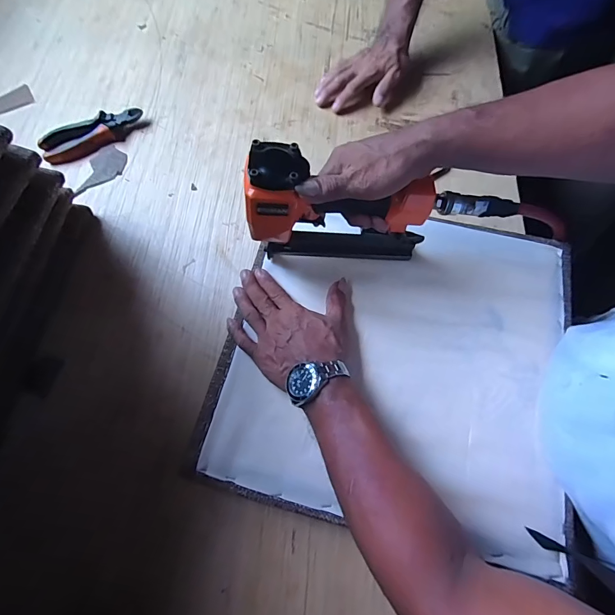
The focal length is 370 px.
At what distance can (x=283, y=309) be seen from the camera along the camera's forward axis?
0.444 meters

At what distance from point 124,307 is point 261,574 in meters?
0.369

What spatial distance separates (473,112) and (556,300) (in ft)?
0.917

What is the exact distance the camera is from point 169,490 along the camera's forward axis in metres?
0.428

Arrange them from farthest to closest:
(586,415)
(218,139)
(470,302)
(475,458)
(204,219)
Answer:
1. (218,139)
2. (204,219)
3. (470,302)
4. (475,458)
5. (586,415)

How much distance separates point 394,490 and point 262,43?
77.9 centimetres

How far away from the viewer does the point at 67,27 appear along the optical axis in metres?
0.720

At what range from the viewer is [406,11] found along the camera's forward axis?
1.967 ft

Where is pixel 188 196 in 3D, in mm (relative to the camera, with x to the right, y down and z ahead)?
(-188, -174, 582)

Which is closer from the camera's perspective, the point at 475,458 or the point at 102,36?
the point at 475,458

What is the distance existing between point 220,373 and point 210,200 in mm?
286

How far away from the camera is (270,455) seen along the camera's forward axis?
0.406 m

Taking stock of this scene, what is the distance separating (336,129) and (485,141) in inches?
14.58

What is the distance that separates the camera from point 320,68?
0.684m

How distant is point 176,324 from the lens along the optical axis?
20.06 inches

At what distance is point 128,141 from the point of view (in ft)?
2.039

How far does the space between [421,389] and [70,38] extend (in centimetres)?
88.9

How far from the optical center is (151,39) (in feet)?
2.332

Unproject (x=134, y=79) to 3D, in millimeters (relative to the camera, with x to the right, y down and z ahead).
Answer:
(-313, -412, 669)

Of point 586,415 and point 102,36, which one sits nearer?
point 586,415

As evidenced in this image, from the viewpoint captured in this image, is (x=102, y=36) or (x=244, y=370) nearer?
(x=244, y=370)

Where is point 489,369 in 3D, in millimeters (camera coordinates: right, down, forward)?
(217, 74, 441)

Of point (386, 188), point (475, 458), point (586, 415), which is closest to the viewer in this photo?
point (586, 415)
